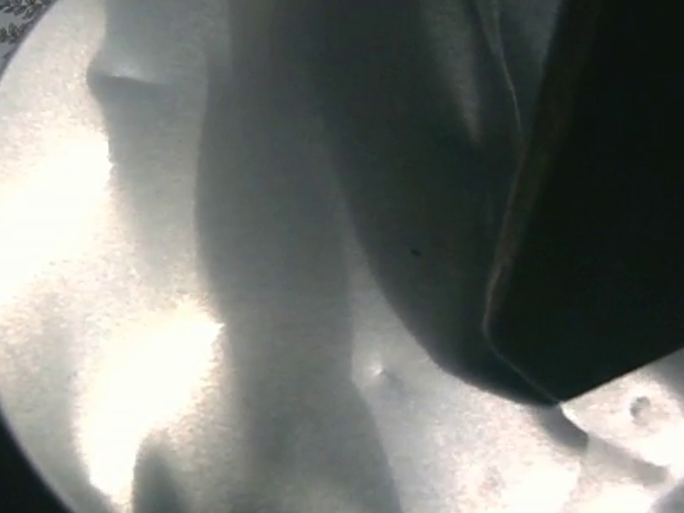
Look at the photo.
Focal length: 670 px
the round silver metal lid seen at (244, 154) L-R distance from jaws (millimetres; use signs: + is left): 5
the round silver metal lid z-depth (millimetres): 64
